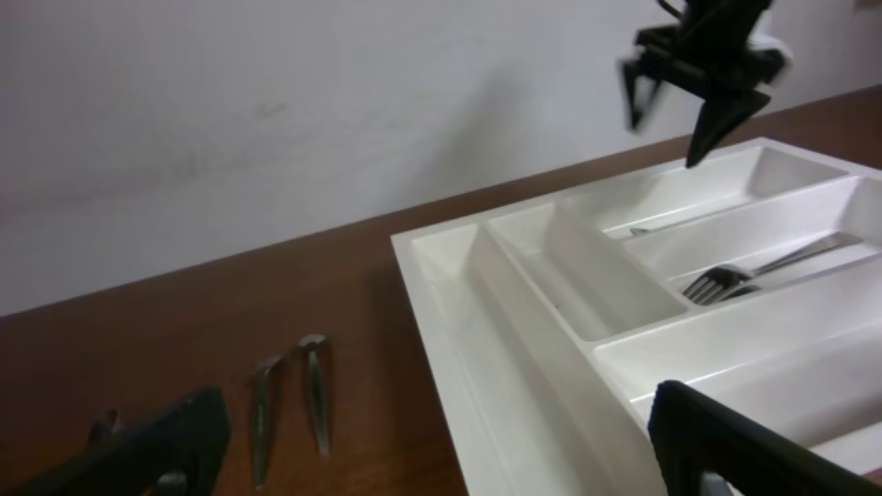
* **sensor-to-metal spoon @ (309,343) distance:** 40.1cm.
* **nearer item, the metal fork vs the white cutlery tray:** The white cutlery tray.
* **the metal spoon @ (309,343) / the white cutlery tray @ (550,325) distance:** 21.7cm.
